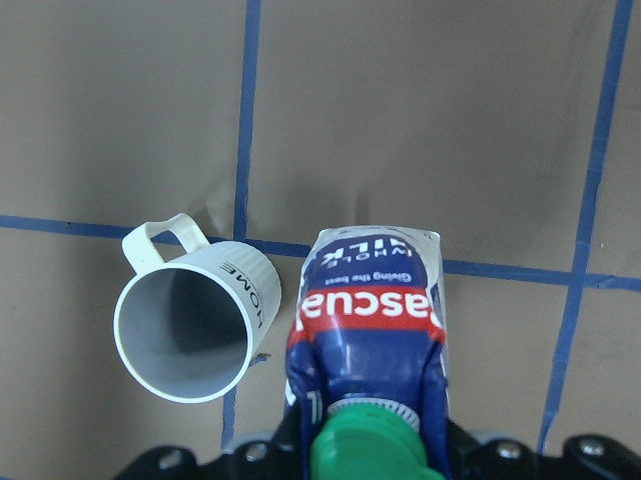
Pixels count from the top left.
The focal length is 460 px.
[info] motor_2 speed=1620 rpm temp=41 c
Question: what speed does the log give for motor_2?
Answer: 1620 rpm

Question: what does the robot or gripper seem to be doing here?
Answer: it seems to be gripping or handling a milk carton next to a mug, maybe to pour from it.

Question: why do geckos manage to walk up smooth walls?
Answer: their toe pads are covered in tiny hairs that cling to surfaces.

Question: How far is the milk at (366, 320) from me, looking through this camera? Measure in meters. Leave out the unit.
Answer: 0.132

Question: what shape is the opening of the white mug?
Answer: round, like a circle

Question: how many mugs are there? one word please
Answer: one

